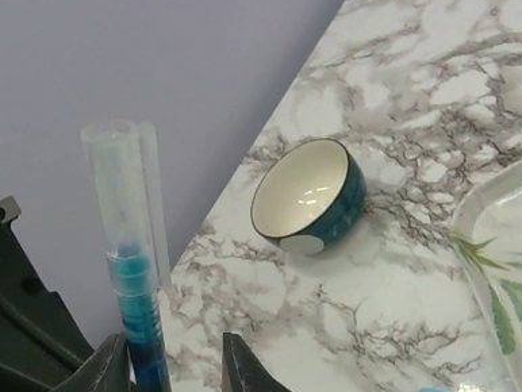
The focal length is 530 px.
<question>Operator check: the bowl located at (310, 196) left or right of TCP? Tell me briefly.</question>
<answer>Right, as far as I can tell.</answer>
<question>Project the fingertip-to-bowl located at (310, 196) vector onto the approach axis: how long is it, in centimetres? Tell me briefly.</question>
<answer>32.8 cm.</answer>
